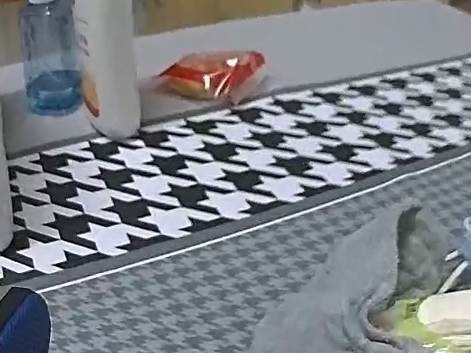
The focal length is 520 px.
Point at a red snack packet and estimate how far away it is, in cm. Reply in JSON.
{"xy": [211, 73], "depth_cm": 39.1}
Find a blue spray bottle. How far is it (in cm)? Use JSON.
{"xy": [48, 44], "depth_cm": 35.0}
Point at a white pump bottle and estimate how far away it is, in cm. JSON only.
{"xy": [103, 11], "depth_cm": 30.0}
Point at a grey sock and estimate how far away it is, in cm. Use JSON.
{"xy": [345, 336], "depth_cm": 15.3}
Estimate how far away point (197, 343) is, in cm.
21.5
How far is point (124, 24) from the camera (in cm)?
31.1
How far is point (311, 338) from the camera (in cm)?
16.1
